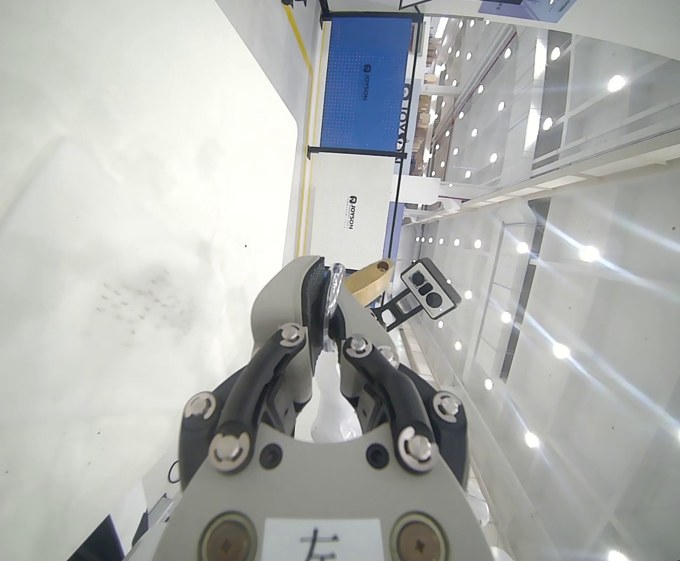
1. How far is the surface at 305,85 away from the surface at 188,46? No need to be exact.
Approx. 290 cm
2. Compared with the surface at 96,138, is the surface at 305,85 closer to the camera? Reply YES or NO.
NO
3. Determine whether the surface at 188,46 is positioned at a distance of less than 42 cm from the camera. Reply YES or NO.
YES
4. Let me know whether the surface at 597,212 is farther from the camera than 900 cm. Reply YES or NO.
NO
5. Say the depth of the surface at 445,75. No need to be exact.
Approx. 851 cm
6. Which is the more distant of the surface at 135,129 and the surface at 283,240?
The surface at 283,240
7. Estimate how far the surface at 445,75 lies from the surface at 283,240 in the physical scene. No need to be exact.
Approx. 1134 cm
